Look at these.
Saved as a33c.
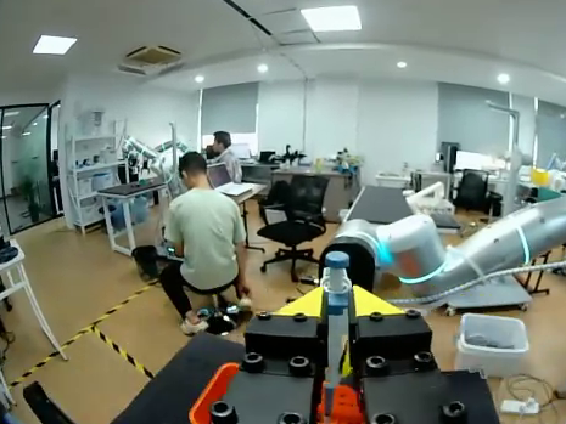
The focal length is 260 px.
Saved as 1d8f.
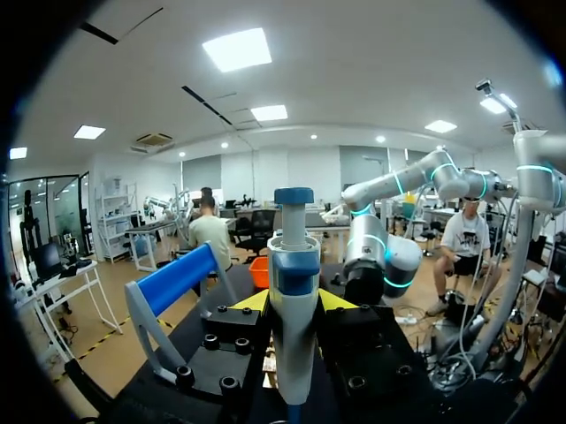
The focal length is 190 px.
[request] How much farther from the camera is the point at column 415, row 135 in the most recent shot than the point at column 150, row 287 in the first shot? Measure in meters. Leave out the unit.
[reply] 1.53
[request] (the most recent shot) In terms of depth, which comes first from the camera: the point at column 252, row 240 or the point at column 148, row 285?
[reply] point at column 148, row 285
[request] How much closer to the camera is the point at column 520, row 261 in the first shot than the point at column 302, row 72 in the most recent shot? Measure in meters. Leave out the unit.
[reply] 1.48
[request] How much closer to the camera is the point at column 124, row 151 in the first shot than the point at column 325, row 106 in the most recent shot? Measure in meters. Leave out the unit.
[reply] 0.62
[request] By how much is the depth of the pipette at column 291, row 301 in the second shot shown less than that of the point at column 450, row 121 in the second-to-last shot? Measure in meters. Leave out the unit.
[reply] 3.93
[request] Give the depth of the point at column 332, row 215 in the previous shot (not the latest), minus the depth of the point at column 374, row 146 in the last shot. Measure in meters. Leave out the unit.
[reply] -1.45
